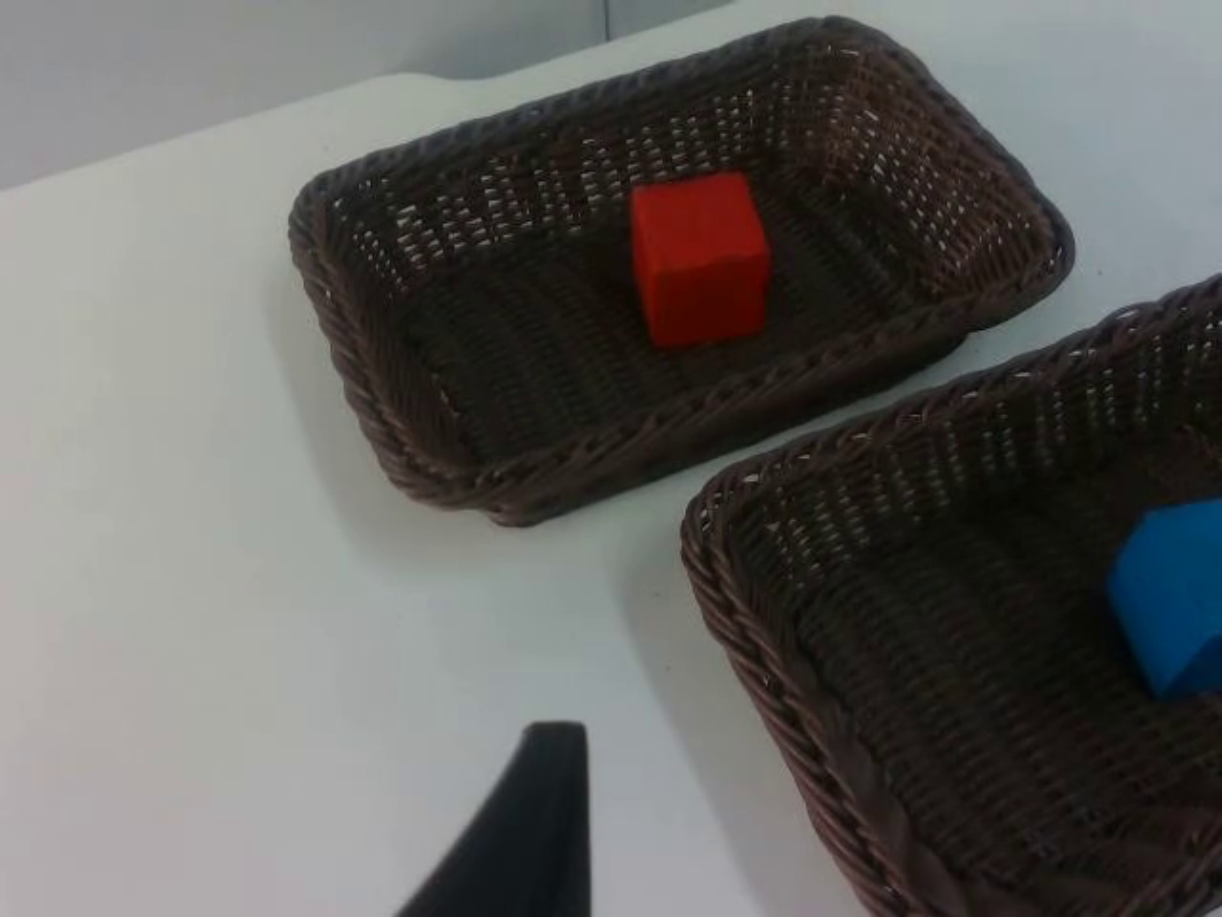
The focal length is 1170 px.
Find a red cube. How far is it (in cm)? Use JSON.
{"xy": [701, 258], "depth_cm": 47.4}
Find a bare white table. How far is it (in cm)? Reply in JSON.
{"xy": [212, 575], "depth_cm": 48.1}
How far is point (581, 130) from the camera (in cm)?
53.4
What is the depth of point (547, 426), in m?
0.495
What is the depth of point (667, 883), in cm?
40.5
